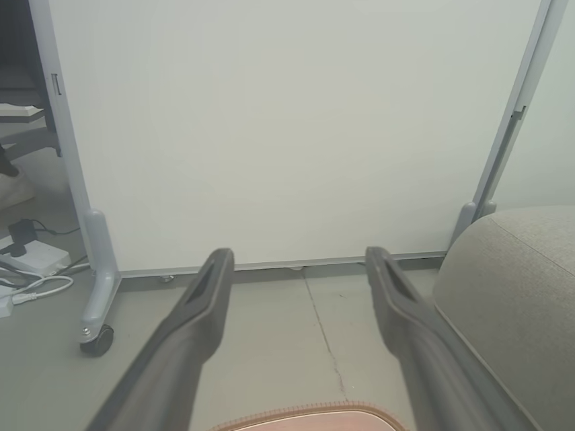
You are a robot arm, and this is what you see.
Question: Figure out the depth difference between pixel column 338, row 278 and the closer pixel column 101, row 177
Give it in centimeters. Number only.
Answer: 26.4

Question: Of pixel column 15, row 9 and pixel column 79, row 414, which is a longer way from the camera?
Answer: pixel column 15, row 9

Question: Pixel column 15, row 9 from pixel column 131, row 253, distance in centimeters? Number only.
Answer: 73.6

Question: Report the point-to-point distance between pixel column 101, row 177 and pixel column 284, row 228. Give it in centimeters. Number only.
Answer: 39.4

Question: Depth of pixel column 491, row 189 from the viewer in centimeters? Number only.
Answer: 86.8

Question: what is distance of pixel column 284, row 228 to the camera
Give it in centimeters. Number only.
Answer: 79.4

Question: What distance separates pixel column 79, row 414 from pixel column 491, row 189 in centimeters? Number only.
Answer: 103.9

